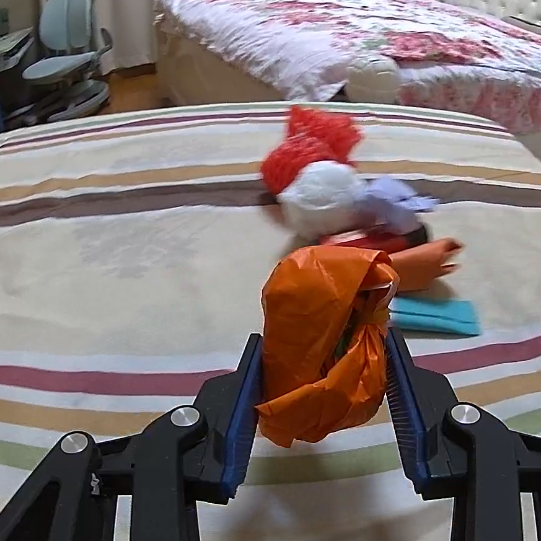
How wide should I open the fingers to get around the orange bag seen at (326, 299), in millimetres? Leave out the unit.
34
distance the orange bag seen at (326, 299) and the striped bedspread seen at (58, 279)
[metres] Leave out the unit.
0.180
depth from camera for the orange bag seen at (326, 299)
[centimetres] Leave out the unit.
9.8
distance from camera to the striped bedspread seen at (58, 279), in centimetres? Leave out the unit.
18.5
